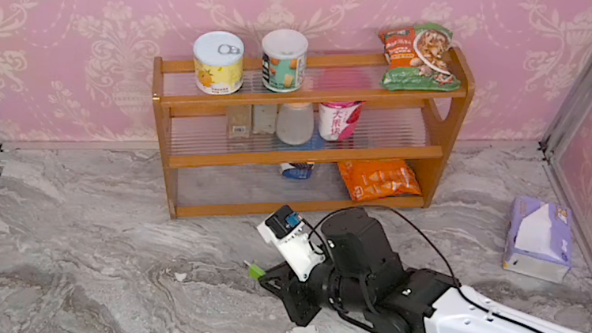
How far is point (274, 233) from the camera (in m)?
0.742
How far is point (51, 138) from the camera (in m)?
1.261
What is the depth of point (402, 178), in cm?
110.9
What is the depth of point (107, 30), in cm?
104.9
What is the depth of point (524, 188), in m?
1.158
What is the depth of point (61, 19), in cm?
103.3
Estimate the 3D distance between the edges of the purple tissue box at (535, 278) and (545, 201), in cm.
13.6
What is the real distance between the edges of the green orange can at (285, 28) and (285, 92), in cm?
9.6
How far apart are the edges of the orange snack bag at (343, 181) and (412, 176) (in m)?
0.131
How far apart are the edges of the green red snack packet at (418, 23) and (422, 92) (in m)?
0.120
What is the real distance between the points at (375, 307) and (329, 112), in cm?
41.7
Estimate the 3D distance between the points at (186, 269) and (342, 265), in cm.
43.2
